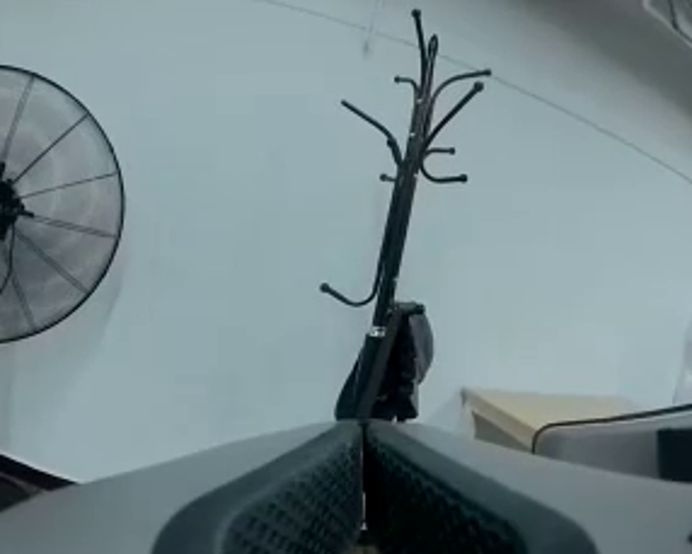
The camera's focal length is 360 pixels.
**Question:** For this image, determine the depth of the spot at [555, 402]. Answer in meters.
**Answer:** That's 1.43 metres.

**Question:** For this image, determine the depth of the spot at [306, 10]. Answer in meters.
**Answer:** That's 1.36 metres.

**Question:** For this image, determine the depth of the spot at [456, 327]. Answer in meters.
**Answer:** That's 1.52 metres.

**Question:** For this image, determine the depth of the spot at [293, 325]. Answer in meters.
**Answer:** That's 1.38 metres.

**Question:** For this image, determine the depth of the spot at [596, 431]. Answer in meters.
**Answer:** That's 0.12 metres.

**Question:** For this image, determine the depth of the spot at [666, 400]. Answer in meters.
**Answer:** That's 1.84 metres.

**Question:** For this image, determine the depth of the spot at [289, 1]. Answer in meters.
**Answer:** Its depth is about 1.34 metres.

